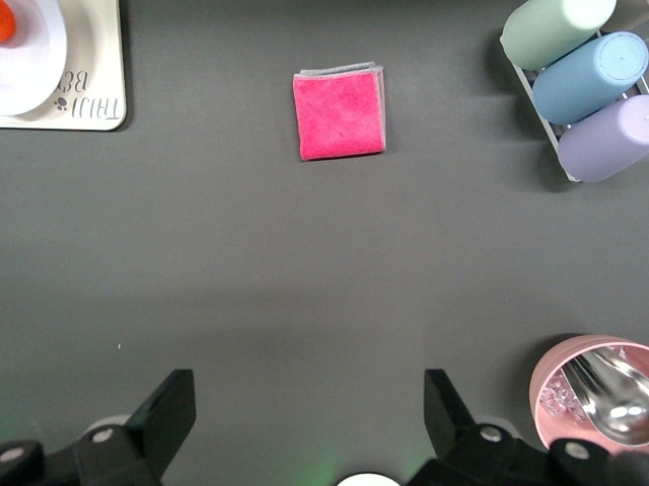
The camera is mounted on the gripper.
the pink cloth at <341, 111> depth ... 54.3 cm.
range to the point at <460, 354> ... 61.0 cm.
the point at <481, 125> camera range ... 54.5 cm.
the point at <20, 75> depth value ... 59.2 cm.
line length the pink cloth at <341, 111> to the point at <495, 128> ... 21.6 cm.
nearer the camera, the point at <32, 106> or the point at <75, 451> ... The point at <75, 451>.
the point at <495, 128> distance from viewpoint ... 54.4 cm.
